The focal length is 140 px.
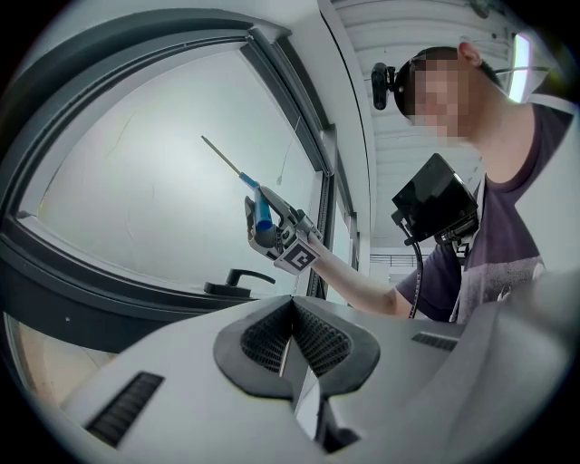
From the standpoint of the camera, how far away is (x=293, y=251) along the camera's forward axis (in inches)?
9.30

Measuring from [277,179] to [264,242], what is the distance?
33.2 centimetres

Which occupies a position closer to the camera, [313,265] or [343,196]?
[313,265]

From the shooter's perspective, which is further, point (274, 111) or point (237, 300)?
point (274, 111)

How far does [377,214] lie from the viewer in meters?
2.675

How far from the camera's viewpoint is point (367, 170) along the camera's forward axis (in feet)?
5.069

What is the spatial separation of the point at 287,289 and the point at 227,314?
50.2 centimetres

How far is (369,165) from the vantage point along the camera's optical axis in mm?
1524

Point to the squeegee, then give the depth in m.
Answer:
(259, 209), 0.264 m

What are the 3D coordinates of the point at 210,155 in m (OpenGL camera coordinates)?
(-0.189, 0.177, -0.269)

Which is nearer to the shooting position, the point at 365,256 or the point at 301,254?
the point at 301,254

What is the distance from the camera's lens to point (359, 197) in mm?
2029

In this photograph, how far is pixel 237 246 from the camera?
1.104 ft

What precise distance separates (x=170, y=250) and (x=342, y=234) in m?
1.563

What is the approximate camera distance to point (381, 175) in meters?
1.792

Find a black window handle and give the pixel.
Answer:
(234, 277)

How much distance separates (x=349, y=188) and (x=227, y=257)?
201.0 cm

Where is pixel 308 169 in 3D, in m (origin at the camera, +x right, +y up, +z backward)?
(0.102, 0.367, -0.765)

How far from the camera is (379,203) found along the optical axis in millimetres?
2369
